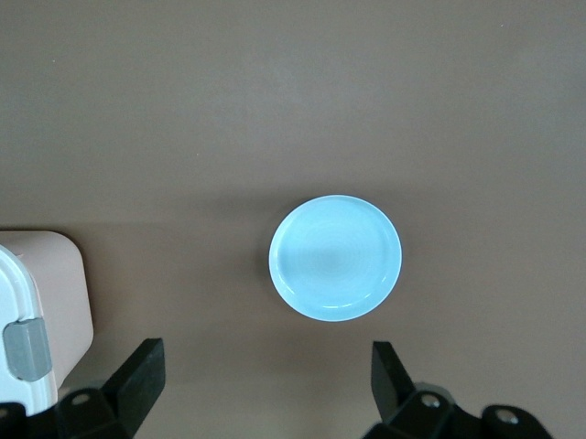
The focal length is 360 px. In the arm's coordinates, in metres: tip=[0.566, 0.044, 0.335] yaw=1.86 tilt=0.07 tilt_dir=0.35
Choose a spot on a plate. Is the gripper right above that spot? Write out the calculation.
Plate: at (334, 253)
Going straight down, the gripper lands at: (283, 221)
Gap right in the picture ≈ 0.072 m
Gap up in the picture ≈ -0.051 m
Picture right, in the arm's axes = (cos(yaw), sin(yaw)) = (cos(1.86), sin(1.86)) = (-0.285, 0.958)
Picture up, in the arm's axes = (-sin(yaw), cos(yaw)) = (-0.958, -0.285)
Move = gap right × picture right + gap up × picture up = 0.072 × (-0.285, 0.958) + (-0.051) × (-0.958, -0.285) = (0.028, 0.084) m
Goal = tip + move = (0.566, 0.044) + (0.028, 0.084) = (0.594, 0.128) m
Distance to move = √(0.028² + 0.084²) = 0.089 m
Lined up (within 0.02 m)? 0.089 ≥ 0.02, so no
